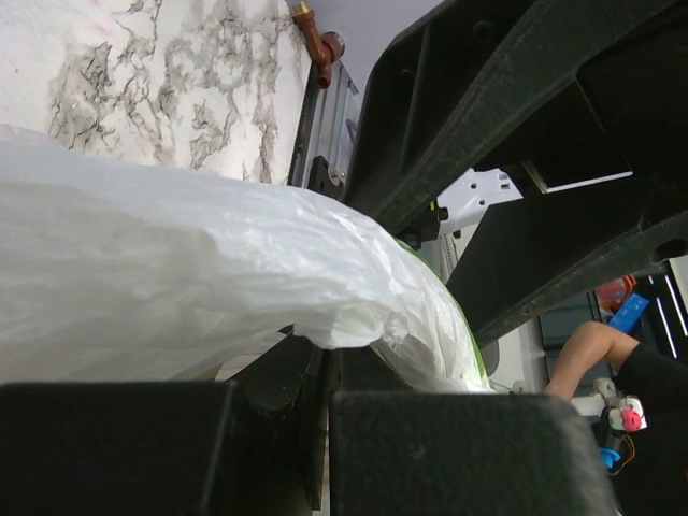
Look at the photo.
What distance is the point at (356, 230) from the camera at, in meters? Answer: 0.098 meters
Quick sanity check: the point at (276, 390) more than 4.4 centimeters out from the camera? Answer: yes
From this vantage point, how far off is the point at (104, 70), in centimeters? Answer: 28.1 centimeters
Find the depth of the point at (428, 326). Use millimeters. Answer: 99 millimeters
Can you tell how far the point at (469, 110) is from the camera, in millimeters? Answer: 97 millimeters
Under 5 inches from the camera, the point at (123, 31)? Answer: no
